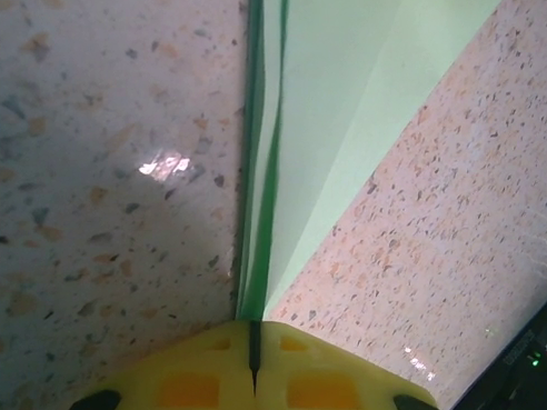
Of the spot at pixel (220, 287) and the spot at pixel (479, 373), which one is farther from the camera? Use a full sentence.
Comparing the spot at pixel (220, 287) and the spot at pixel (479, 373), the more distant object is the spot at pixel (479, 373).

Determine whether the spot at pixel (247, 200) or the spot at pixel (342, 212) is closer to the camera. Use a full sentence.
The nearer to the camera, of the spot at pixel (247, 200) and the spot at pixel (342, 212), is the spot at pixel (247, 200).

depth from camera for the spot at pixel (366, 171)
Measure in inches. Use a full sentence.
Seen from the camera, the spot at pixel (366, 171) lies at a depth of 4.0 inches.

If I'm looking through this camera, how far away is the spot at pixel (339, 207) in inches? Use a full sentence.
The camera's distance to the spot at pixel (339, 207) comes out to 4.0 inches.

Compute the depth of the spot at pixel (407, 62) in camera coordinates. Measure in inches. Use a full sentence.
The estimated depth of the spot at pixel (407, 62) from the camera is 3.7 inches.

